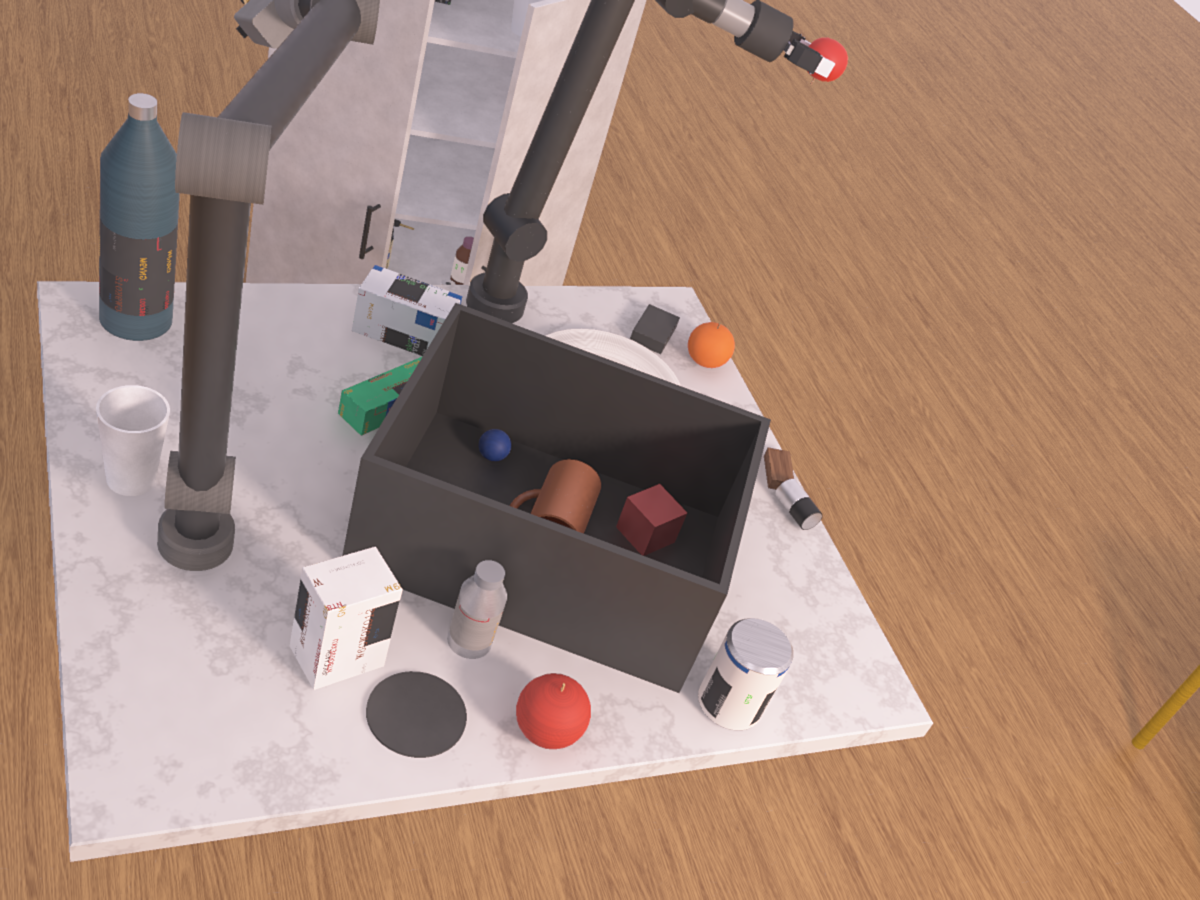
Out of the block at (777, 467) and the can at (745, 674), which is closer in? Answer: The can
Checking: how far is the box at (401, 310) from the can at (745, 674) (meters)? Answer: 0.67 m
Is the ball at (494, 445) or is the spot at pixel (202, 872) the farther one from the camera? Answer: The spot at pixel (202, 872)
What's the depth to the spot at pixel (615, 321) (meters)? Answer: 1.96 m
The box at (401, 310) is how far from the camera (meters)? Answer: 1.75 m
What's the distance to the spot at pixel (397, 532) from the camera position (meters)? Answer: 1.44 m
